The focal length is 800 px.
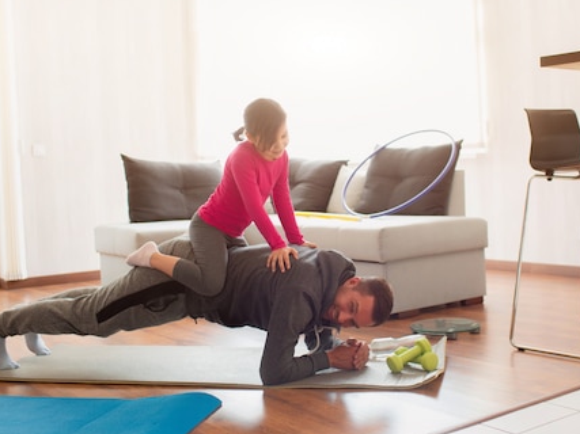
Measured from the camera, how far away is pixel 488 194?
19.7ft

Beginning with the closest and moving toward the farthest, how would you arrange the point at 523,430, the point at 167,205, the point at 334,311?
the point at 523,430 → the point at 334,311 → the point at 167,205

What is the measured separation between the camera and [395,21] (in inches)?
253

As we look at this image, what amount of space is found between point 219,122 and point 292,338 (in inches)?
195

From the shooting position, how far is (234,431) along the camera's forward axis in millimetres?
2554

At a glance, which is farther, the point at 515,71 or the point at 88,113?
the point at 88,113

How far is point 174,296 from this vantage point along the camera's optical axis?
3161mm

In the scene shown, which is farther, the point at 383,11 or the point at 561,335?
the point at 383,11

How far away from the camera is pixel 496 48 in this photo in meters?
5.88

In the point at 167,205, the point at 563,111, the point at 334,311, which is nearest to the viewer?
the point at 334,311

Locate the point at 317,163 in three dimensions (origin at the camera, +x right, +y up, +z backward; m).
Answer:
(0.19, 0.38, -5.73)

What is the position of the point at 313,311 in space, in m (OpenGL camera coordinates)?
(0.08, -0.34, -2.87)

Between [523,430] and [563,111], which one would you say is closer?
[523,430]

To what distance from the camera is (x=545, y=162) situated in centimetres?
353

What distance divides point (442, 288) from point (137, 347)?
5.57 ft

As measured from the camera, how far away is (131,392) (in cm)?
306

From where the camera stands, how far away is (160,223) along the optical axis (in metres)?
5.35

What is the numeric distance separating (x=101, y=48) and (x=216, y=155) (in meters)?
1.41

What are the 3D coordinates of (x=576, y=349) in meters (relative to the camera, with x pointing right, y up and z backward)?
(1.24, -0.57, -3.42)

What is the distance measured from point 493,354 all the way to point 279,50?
4.74 meters

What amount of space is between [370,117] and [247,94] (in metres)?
1.46

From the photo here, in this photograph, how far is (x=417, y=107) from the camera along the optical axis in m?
6.28

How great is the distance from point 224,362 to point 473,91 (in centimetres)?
337
